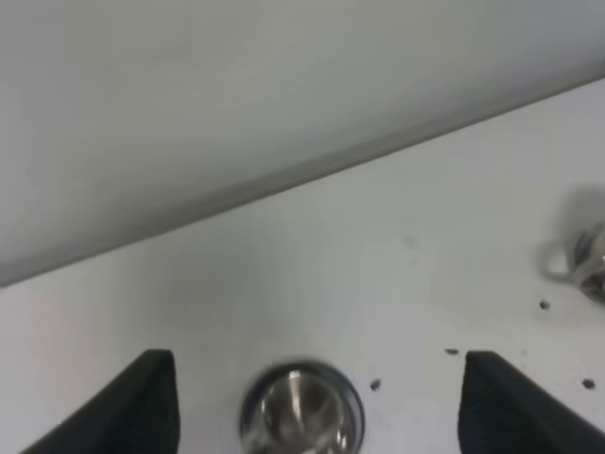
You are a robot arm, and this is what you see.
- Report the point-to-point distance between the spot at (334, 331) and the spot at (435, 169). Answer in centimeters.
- Just about 20.2 centimetres.
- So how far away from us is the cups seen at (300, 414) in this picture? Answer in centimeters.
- 43.0 centimetres or so.
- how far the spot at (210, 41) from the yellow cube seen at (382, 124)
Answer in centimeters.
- I don't see a yellow cube.
